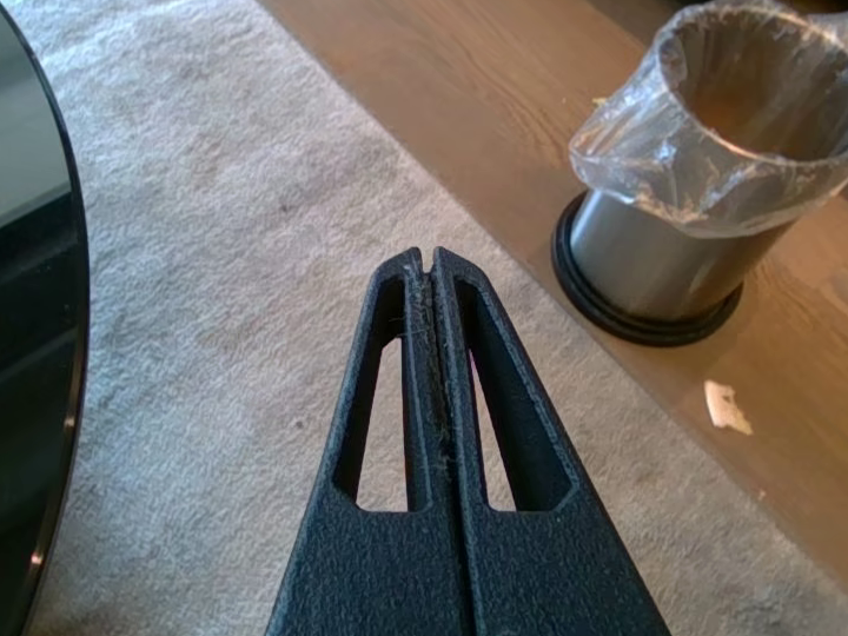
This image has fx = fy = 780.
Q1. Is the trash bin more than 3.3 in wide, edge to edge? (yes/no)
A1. yes

